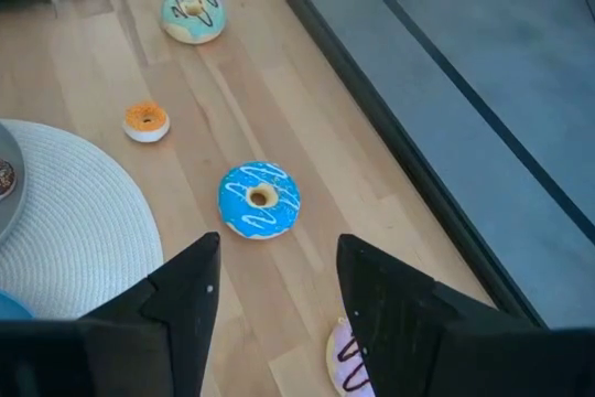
If the pink-iced donut at (348, 358) is pushed straight away from the blue donut at (258, 201), which way does the pink-iced donut at (348, 358) slide in the image, left or right?
Options: left | right
right
Of the two ends of the x-interval covering the pink-iced donut at (348, 358) and the blue donut at (258, 201), which, right or left, is set by the blue donut at (258, 201)?
Options: right | left
left
